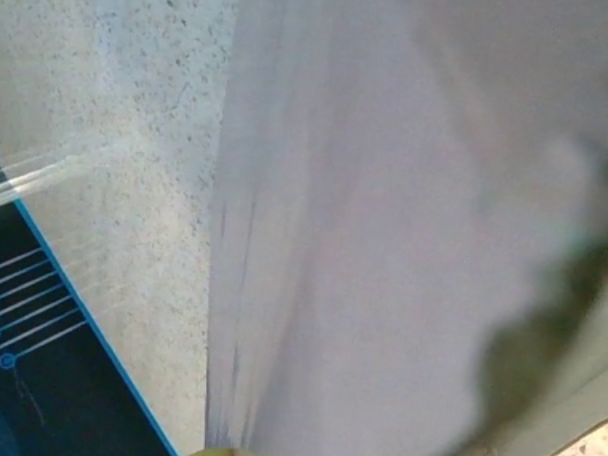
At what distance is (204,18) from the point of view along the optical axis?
0.261 meters

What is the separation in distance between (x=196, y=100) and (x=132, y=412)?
46.9 centimetres

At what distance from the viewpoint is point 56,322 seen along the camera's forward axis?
683 millimetres

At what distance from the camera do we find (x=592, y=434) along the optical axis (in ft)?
0.631

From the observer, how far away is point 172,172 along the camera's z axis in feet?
1.126

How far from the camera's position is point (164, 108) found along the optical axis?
1.047 ft

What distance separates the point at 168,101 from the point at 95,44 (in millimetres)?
79

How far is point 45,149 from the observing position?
0.517 meters

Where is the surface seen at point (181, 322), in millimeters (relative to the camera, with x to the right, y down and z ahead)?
(-85, 66, 428)

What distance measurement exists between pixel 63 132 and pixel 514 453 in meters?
0.387

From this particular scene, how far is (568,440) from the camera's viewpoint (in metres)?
0.197

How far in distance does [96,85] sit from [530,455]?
12.13 inches

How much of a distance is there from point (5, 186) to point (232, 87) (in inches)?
22.86

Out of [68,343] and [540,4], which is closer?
[540,4]

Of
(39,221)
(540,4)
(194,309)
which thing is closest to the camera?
(540,4)

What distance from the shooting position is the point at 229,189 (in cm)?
28.3

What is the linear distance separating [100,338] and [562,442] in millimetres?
580

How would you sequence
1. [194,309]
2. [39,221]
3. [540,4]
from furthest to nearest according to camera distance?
[39,221] > [194,309] > [540,4]

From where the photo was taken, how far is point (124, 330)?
0.554 m

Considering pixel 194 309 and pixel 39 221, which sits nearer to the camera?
pixel 194 309

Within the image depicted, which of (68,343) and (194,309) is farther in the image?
(68,343)

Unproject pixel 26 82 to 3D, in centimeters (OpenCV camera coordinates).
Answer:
(-22.3, -11.8, 48.6)

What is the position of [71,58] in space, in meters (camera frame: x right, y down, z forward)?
(-0.150, -0.109, 0.392)
